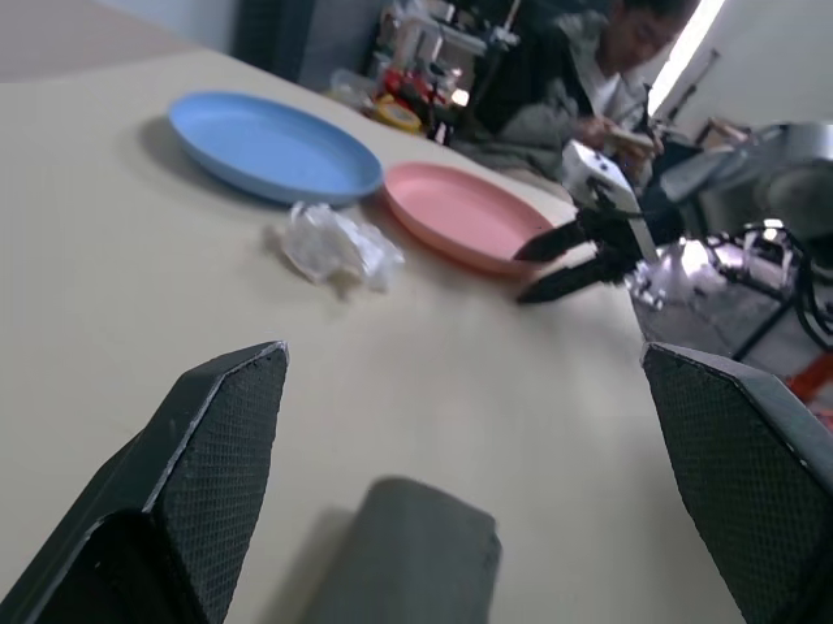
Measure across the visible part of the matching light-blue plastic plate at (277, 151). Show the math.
Physical span: about 18.8 cm
Opposite edges: (169, 114), (378, 187)
Apparent span = sqrt((378 - 169)^2 + (187 - 114)^2) = 221 px
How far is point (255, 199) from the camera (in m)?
0.413
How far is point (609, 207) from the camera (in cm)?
39.2
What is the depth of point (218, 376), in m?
0.076
